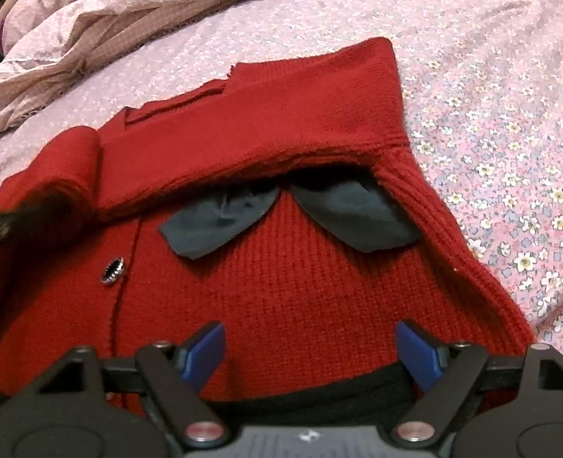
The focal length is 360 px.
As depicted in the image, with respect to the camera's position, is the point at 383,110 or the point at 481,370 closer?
the point at 481,370

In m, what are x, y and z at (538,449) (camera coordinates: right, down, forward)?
(0.042, 0.037, 0.040)

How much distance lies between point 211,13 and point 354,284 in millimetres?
654

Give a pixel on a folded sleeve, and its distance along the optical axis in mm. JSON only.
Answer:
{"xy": [67, 169], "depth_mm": 228}

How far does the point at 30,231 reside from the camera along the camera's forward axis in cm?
21.8

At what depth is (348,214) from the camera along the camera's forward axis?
19.0 cm

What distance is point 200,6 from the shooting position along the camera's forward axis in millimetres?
598

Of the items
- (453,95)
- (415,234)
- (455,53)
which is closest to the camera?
(415,234)

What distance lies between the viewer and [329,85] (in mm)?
261

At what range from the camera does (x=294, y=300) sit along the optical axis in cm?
17.5

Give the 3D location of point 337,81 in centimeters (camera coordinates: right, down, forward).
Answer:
(4.2, -11.5, 26.2)

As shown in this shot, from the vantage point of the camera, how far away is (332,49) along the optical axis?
35.2cm

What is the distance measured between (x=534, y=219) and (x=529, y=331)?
3.35 inches

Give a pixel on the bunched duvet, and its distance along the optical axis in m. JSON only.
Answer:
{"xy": [136, 14], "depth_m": 0.575}

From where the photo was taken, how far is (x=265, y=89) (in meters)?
0.29

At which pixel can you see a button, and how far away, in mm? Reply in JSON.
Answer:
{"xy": [112, 271], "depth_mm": 215}

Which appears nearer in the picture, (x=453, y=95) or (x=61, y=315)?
(x=61, y=315)

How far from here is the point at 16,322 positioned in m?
0.22

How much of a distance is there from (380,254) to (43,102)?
78.4cm

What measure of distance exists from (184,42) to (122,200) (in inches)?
16.47
